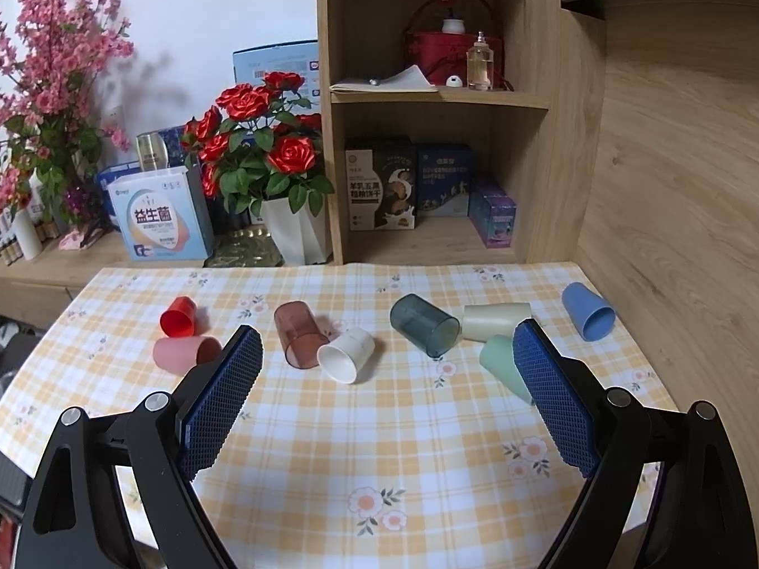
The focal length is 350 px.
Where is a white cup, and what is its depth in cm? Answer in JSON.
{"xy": [347, 354], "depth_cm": 43.2}
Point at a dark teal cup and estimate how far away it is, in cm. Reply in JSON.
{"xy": [425, 326], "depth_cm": 47.8}
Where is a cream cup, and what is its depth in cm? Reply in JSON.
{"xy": [495, 321], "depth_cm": 48.8}
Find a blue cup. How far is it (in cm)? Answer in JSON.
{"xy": [589, 310], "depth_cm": 48.5}
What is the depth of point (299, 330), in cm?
46.1
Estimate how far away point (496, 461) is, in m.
0.334
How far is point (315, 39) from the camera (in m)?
0.756
